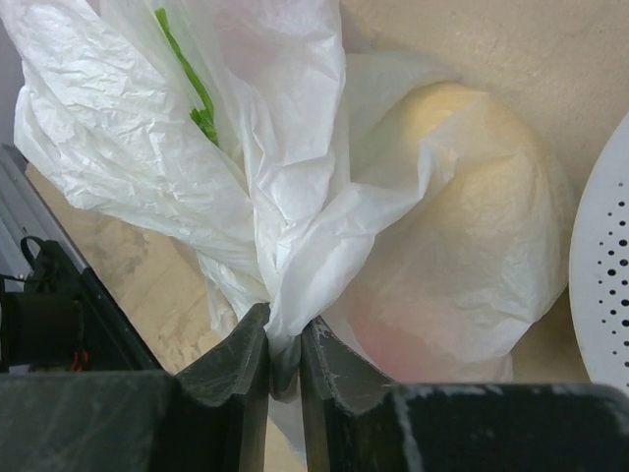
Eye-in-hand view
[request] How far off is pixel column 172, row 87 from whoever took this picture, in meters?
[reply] 0.122 m, roughly.
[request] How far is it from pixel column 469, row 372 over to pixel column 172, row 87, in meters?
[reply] Just about 0.144 m.
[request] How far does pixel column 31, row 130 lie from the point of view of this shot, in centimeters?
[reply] 14.3 cm, roughly.
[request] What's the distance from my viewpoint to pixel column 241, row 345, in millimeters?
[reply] Close to 99 mm.
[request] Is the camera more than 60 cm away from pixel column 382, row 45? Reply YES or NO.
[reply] NO
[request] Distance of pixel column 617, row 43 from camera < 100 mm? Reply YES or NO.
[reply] NO
